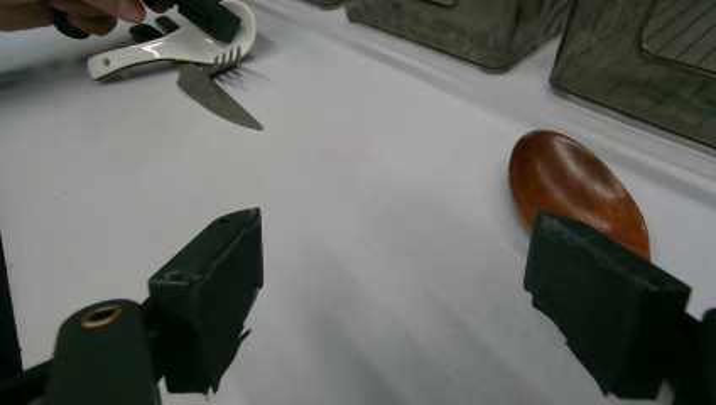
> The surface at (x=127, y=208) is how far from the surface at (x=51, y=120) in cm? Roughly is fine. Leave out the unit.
14
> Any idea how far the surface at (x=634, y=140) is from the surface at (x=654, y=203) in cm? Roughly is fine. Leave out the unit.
4
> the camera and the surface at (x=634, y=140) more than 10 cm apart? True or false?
True
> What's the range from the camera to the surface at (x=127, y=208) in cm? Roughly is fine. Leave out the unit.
18
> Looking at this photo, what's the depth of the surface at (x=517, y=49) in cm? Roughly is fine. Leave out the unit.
21
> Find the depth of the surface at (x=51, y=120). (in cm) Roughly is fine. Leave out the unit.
26
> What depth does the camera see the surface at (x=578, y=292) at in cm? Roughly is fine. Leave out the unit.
8
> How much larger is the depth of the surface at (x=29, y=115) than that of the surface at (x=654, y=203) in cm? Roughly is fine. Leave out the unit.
12
